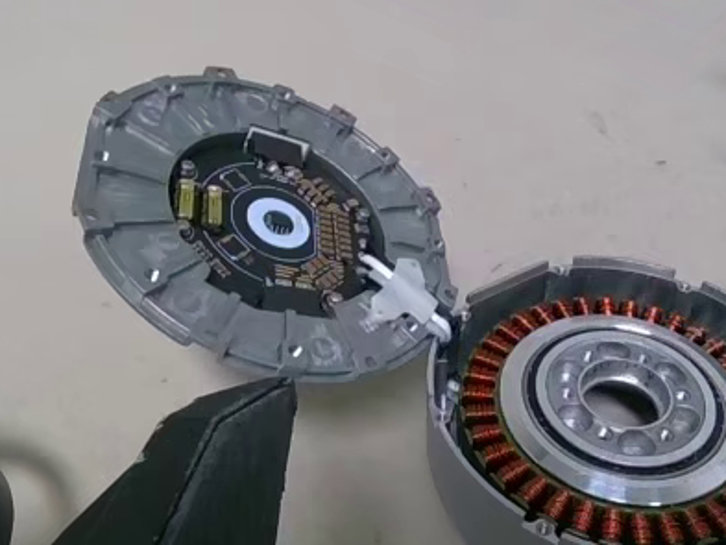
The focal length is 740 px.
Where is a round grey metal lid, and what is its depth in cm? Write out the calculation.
Location: (259, 230)
Opposite edges: (80, 167), (455, 292)
Size in the image = √((455 - 80)² + (292 - 167)²) = 395 px
Physical size ≈ 8.4 cm
Depth = focal length × physical size / size in the image = 740 × 8.4 / 395 = 15.7 cm
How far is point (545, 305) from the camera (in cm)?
18.4
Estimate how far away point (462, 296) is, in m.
0.213
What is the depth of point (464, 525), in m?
0.153
